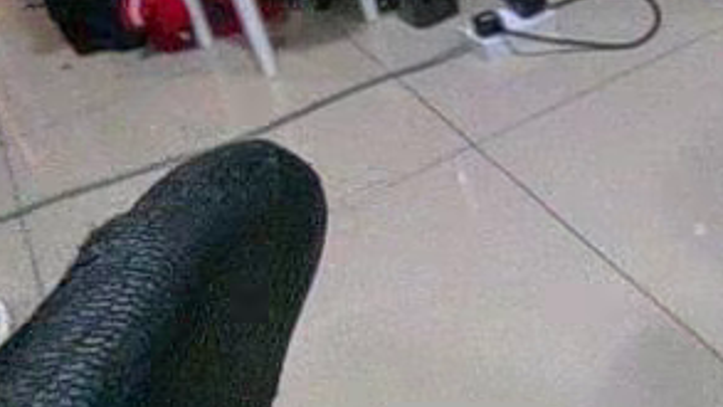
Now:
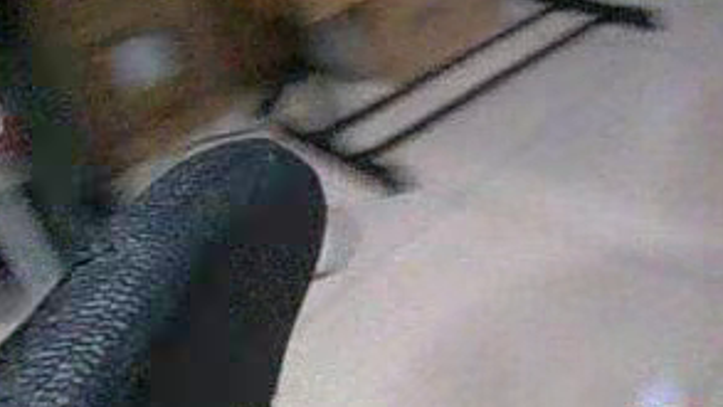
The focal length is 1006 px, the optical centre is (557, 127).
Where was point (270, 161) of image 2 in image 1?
on the gripper
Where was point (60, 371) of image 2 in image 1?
on the gripper
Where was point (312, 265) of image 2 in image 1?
on the gripper
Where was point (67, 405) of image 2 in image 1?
on the gripper
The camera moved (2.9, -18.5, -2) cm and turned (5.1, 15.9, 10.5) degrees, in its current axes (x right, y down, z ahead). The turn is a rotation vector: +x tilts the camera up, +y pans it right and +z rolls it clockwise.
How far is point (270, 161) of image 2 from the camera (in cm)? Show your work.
Same point in image 1: it moves with the camera, so can't triangulate
Depth by eye ~ 9.9 cm
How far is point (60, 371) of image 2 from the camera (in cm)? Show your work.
Same point in image 1: it moves with the camera, so can't triangulate
Depth by eye ~ 6.2 cm
